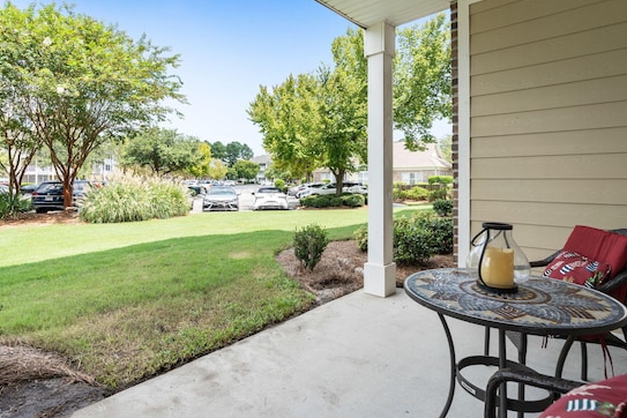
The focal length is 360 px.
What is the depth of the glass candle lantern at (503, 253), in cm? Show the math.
Endpoints: (501, 222), (501, 291)
Actual size ≈ 29.1 cm
Size in the image = 291 − 222 = 69 px
Depth = focal length × actual size / size in the image = 360 × 29.1 / 69 = 151.8 cm
